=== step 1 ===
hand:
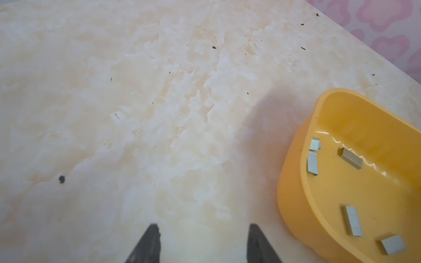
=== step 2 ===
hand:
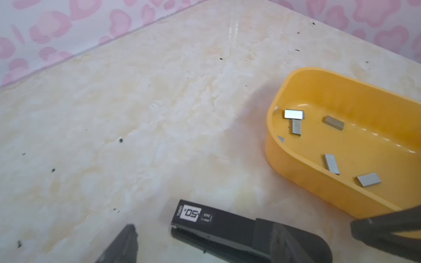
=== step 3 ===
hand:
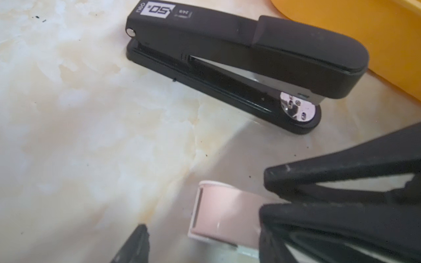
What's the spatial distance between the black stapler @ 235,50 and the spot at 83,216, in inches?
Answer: 5 inches
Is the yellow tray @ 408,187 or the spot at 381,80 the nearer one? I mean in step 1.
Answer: The yellow tray @ 408,187
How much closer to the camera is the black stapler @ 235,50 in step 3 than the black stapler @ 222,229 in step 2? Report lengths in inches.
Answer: 4 inches
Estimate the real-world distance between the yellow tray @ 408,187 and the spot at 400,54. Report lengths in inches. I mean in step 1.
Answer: 13 inches
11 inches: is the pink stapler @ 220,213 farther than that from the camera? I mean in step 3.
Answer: No
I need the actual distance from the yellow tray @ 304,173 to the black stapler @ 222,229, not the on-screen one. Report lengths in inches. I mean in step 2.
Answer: 4 inches
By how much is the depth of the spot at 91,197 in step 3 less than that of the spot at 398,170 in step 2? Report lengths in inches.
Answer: 7 inches
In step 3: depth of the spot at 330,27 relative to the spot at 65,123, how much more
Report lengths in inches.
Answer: 2 inches
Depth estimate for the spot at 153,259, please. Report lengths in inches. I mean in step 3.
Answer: 5 inches
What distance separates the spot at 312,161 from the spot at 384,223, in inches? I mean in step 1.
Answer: 4 inches
